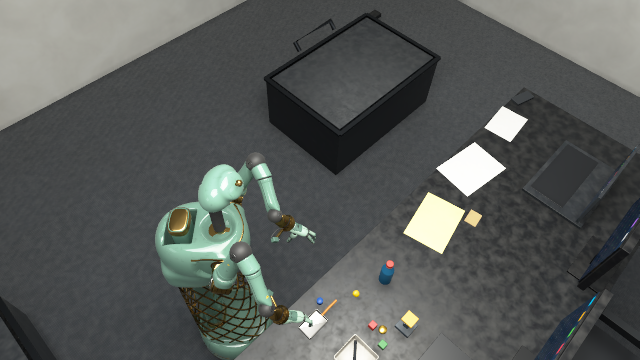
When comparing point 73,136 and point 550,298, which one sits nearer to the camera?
point 550,298

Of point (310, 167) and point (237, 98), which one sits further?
point (237, 98)

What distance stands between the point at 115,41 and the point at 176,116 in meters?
0.81

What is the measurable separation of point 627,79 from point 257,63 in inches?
120.25

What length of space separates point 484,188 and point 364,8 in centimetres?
268.5

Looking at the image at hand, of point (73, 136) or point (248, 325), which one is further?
point (73, 136)

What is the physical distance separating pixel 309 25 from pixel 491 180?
253.0 centimetres

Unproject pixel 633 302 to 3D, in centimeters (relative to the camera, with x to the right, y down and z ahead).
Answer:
(189.7, 74.1, 286.7)

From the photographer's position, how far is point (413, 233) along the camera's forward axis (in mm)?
2246

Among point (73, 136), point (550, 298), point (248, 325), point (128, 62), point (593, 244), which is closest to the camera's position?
point (550, 298)

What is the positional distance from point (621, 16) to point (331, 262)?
115.88 inches

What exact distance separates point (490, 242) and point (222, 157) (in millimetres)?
1960

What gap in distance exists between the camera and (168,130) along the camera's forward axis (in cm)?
353.5

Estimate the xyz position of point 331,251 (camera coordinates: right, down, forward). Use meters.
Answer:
(0.073, 0.453, 3.001)

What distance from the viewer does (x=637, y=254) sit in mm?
3057

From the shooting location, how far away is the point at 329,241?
119.74 inches

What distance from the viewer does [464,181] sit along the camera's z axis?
95.70 inches

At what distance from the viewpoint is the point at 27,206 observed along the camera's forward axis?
3120 millimetres

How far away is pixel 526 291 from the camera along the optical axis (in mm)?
2098

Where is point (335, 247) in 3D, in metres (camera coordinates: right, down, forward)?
(0.099, 0.430, 3.018)

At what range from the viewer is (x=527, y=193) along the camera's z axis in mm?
2397

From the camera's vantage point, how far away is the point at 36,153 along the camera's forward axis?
132.81 inches

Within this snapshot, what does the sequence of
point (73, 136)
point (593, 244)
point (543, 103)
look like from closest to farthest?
1. point (593, 244)
2. point (543, 103)
3. point (73, 136)
